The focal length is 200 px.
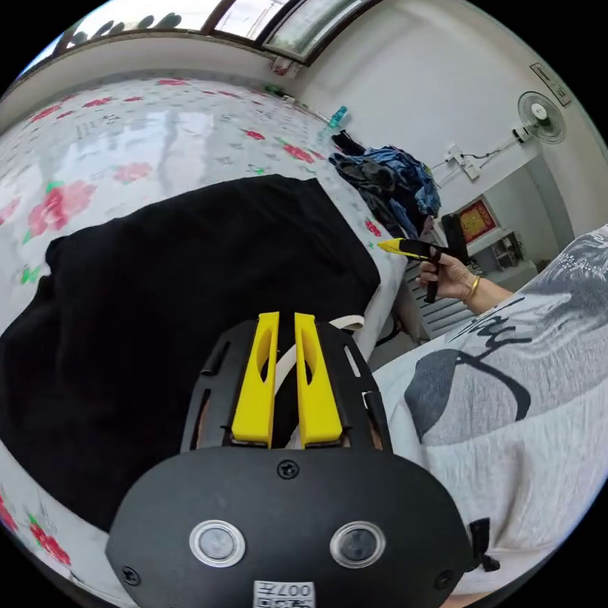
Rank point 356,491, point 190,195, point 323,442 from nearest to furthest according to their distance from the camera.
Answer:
point 356,491 < point 323,442 < point 190,195

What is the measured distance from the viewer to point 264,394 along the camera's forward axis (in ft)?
0.23

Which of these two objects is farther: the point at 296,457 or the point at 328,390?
the point at 328,390

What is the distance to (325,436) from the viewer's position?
5.9 cm

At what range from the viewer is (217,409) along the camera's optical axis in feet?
0.20

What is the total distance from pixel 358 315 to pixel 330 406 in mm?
223

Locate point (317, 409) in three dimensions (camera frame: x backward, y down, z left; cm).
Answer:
(-6.8, 3.9, -0.5)

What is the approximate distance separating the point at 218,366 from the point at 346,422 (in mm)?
58

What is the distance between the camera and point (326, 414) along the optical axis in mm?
66

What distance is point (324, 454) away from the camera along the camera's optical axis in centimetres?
4.7

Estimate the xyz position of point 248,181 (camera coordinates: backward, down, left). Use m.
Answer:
(-0.269, -0.190, 0.083)

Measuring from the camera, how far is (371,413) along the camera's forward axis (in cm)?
6.8

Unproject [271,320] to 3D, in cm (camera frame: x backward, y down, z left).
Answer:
(-11.2, 0.9, 1.9)

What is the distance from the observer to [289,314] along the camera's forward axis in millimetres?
229

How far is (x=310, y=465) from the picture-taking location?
0.04m

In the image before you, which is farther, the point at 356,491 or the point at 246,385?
the point at 246,385

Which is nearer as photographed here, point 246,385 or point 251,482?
point 251,482

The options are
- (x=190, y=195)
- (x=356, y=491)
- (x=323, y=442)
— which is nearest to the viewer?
(x=356, y=491)

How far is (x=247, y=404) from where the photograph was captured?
6.6 cm

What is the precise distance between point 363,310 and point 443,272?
18.8cm

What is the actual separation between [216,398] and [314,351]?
0.05 m

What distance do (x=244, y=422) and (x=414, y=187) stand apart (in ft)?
3.35
